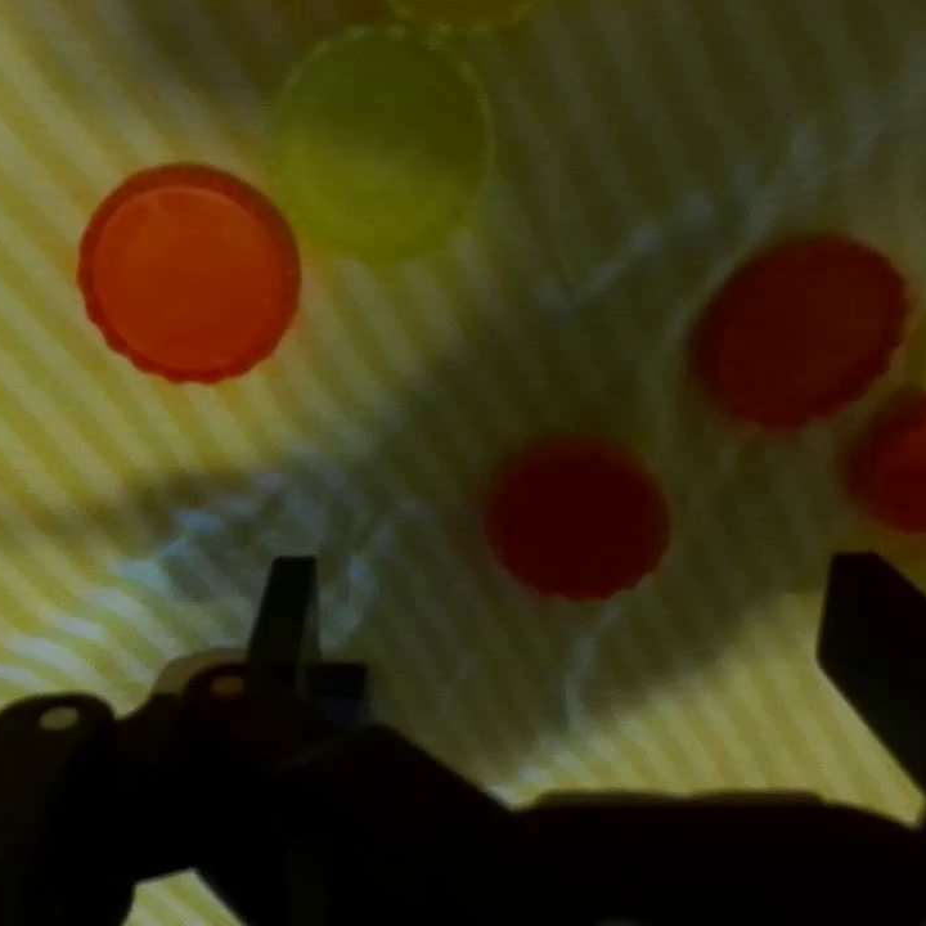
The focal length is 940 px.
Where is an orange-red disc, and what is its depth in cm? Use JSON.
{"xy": [189, 273], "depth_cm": 14.0}
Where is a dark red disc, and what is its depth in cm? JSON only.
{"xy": [579, 518], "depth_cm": 16.5}
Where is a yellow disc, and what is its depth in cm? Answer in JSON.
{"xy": [381, 145], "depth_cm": 13.2}
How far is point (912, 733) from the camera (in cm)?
13.3
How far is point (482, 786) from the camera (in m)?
0.196
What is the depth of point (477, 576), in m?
0.172
